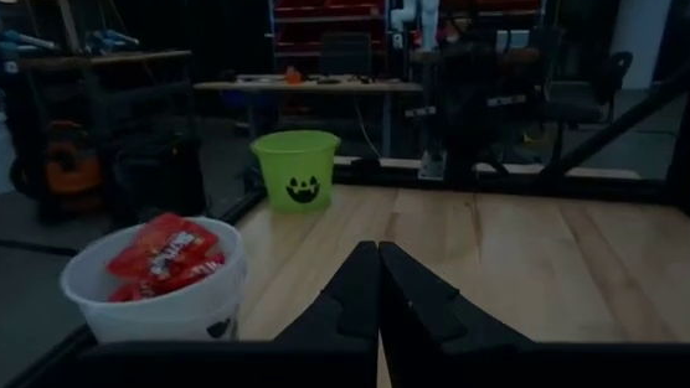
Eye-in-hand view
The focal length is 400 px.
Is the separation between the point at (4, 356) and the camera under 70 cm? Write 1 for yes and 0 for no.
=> 0
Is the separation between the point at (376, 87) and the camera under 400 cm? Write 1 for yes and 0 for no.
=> 1
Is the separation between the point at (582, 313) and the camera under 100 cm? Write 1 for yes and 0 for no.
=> 1
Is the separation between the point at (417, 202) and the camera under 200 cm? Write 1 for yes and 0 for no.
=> 1
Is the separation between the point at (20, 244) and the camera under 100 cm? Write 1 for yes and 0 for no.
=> 0
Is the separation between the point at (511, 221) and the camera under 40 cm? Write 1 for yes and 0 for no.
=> 0
